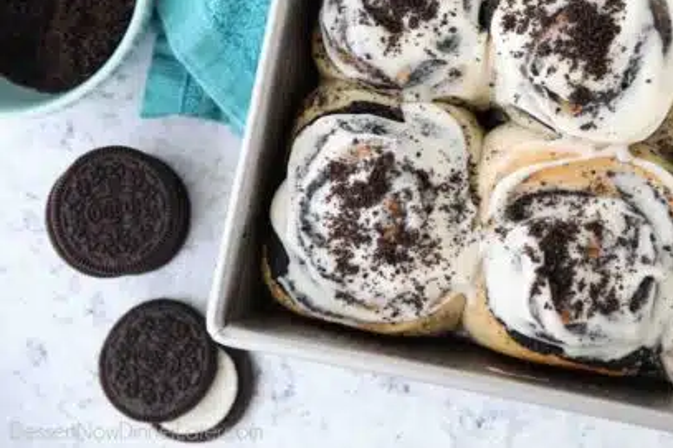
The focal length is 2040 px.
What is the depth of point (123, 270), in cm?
67.5
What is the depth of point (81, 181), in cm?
67.9
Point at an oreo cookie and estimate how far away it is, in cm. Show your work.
Position in the image: (118, 214)
Edges: (47, 220), (187, 207)
Apparent span = √((187 − 47)² + (220 − 207)²) = 141 px
True span ≈ 4.7 cm
Distance from the camera = focal length × true span ÷ apparent span = 2040 × 4.7 ÷ 141 = 68.0 cm
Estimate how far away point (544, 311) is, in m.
0.576
